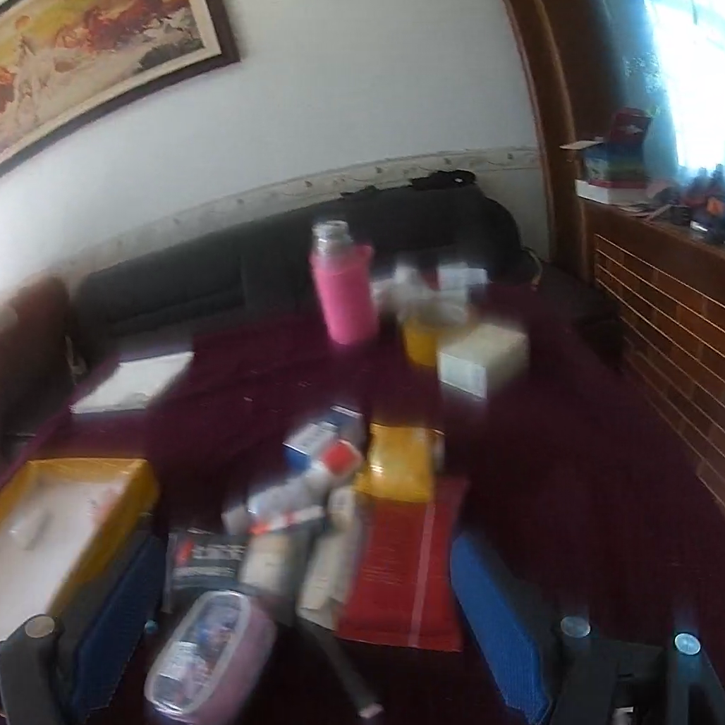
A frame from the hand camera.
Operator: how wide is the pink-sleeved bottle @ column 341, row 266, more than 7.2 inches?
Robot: No.
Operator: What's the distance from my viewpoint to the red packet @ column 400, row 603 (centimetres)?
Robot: 26.2 centimetres.
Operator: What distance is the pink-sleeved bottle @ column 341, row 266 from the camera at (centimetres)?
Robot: 57.1 centimetres.
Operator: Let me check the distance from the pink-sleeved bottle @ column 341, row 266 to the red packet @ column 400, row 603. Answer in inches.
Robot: 18.0 inches.
